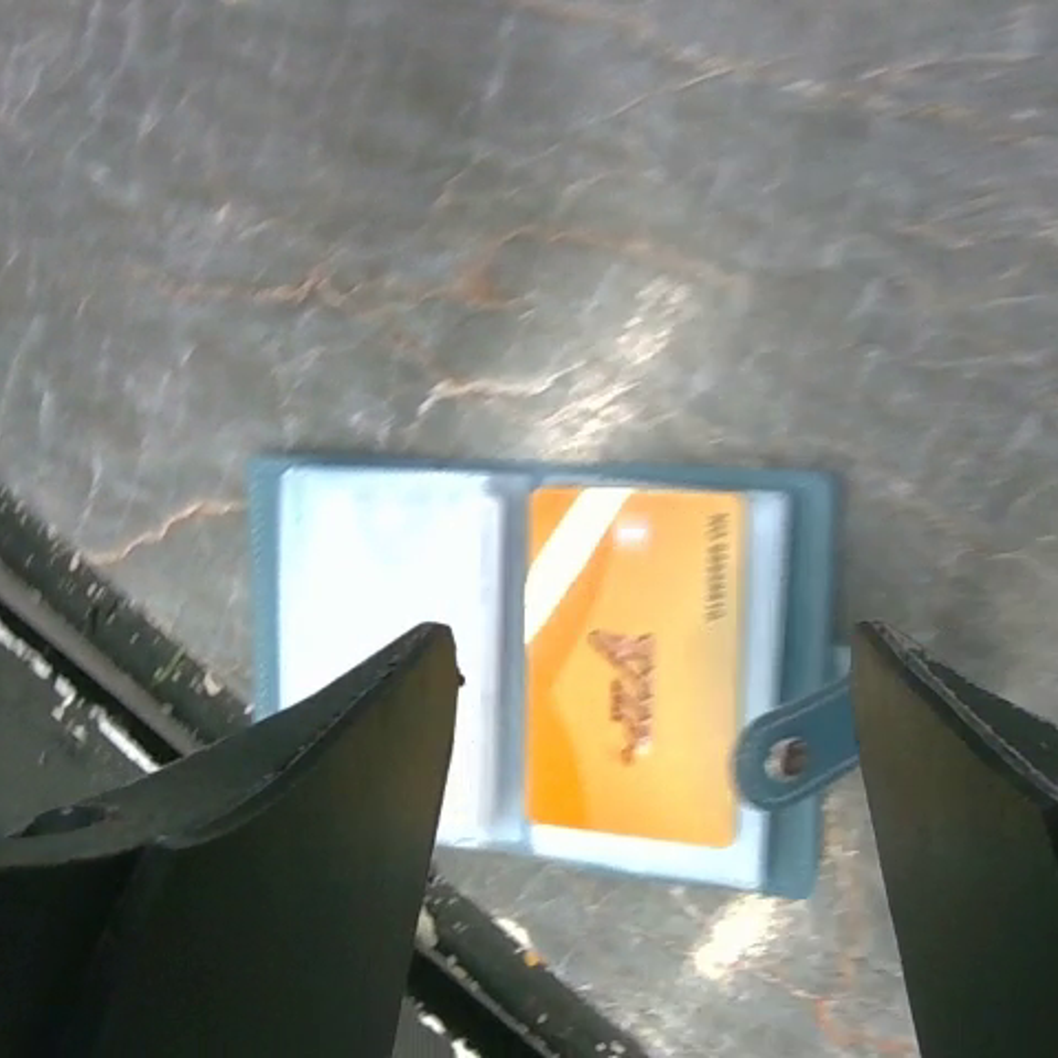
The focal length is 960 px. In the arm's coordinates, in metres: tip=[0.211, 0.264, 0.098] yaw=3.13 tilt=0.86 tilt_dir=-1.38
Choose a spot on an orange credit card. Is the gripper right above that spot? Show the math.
Orange credit card: at (635, 549)
Going straight down, the gripper lands at: (731, 591)
Error right in the picture ≈ -0.024 m
Error up in the picture ≈ 0.010 m
Picture right, in the arm's axes = (cos(yaw), sin(yaw)) = (cos(3.13), sin(3.13)) = (-1.000, 0.012)
Picture up, in the arm's axes = (-sin(yaw), cos(yaw)) = (-0.012, -1.000)
Move = error right · picture right + error up · picture up = -0.024 · (-1.000, 0.012) + 0.010 · (-0.012, -1.000) = (0.024, -0.010) m
Target = tip + move = (0.211, 0.264) + (0.024, -0.010) = (0.235, 0.254) m
Distance to move = √(0.024² + (-0.010)²) = 0.026 m
Lined up (within 0.02 m)? 0.026 ≥ 0.02, so no
